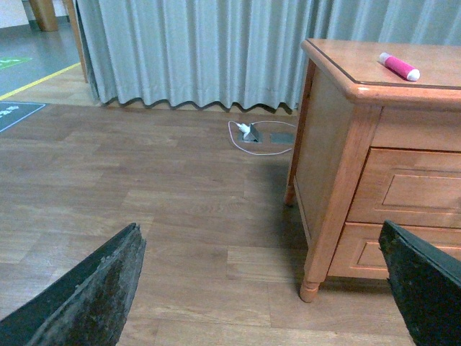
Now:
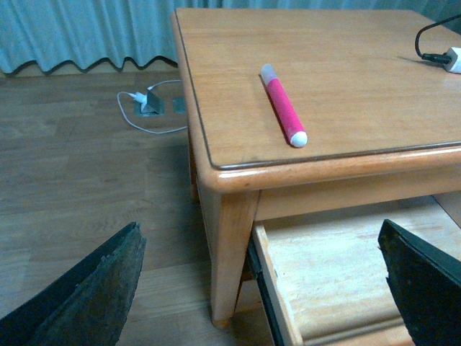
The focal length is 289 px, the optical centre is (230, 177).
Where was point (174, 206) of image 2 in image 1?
[268, 206]
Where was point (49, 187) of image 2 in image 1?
[170, 178]
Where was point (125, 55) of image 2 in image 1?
[233, 100]
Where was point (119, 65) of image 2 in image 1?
[228, 107]
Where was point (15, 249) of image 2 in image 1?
[143, 212]
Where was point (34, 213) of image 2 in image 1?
[158, 192]
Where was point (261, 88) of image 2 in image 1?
[380, 65]
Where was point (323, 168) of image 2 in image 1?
[431, 92]
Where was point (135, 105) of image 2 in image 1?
[238, 134]
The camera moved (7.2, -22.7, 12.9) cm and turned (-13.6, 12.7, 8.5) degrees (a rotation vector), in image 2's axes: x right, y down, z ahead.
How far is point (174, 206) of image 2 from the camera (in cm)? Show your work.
In image 1: (268, 206)
Lens distortion: small
Without the rotation = (268, 206) rotated by (13.6, -12.7, -8.5) degrees = (202, 136)
Parallax in y = 136 - 206 = -70 px
Pixels from centre = 136 - 177 = -41 px
Depth = (focal length * move down - pixels from centre * move ahead) / parallax = (289 * (-22.7) - (-41) * 12.9) / (-70) = (-6560.3 - (-528.9)) / (-70) = -6031.4 / (-70) = 86.2 cm
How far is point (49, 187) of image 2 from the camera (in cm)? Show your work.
In image 1: (170, 178)
Lens distortion: small
Without the rotation = (170, 178) rotated by (13.6, -12.7, -8.5) degrees = (92, 121)
Parallax in y = 121 - 187 = -66 px
Pixels from centre = 121 - 177 = -56 px
Depth = (focal length * move down - pixels from centre * move ahead) / parallax = (289 * (-22.7) - (-56) * 12.9) / (-66) = (-6560.3 - (-722.4)) / (-66) = -5837.9 / (-66) = 88.5 cm
